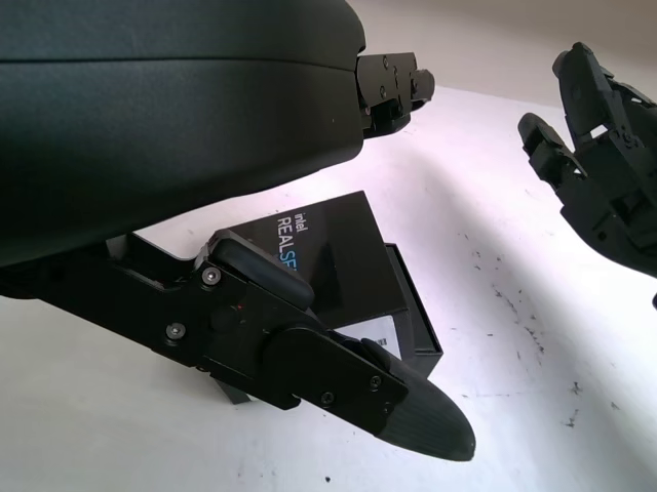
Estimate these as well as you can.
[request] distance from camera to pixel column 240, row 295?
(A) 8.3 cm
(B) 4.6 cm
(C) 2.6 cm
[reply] (A) 8.3 cm
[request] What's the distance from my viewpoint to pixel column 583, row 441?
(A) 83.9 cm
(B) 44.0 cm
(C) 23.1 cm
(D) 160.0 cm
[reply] (C) 23.1 cm
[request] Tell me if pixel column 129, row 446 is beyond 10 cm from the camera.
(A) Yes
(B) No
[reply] (A) Yes
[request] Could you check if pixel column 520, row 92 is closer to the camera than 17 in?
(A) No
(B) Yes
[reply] (A) No
